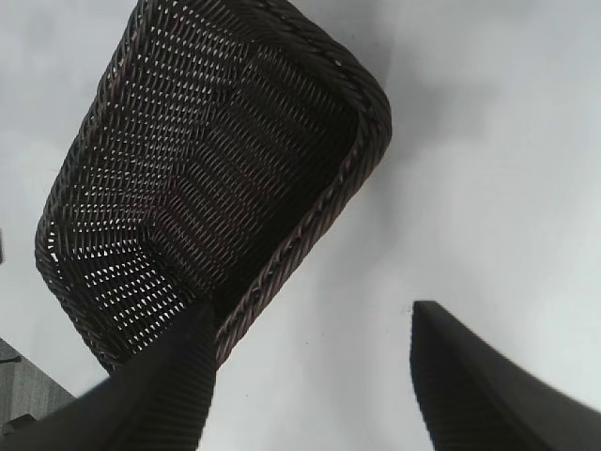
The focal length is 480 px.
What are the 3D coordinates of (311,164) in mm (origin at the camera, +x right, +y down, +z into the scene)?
(6, -37, 350)

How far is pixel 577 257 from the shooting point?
27.7 cm

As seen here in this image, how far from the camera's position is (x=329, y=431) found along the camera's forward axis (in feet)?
1.147

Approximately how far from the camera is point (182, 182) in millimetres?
404

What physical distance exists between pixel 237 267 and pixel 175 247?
2.52 inches

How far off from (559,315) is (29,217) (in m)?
0.493

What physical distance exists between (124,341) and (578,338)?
0.293m

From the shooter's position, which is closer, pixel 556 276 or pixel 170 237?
pixel 556 276

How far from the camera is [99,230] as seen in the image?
0.389 m

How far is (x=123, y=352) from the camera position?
13.44 inches

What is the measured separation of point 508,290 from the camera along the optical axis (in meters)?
0.294

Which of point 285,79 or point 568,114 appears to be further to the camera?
point 285,79

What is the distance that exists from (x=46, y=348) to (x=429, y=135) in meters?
0.449

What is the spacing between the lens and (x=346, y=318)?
1.125 ft

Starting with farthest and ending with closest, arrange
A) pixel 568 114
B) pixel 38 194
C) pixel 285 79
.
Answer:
pixel 38 194 → pixel 285 79 → pixel 568 114

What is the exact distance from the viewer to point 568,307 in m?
0.280

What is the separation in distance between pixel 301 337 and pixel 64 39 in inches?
14.57

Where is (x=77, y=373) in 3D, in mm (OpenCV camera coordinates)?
(-229, 160, 491)

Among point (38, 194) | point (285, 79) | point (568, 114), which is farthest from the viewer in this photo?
point (38, 194)

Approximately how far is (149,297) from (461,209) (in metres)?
0.246

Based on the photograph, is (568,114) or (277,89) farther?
(277,89)

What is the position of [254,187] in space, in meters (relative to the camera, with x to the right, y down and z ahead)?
(-0.039, -0.022, 0.373)

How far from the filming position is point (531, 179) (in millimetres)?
288
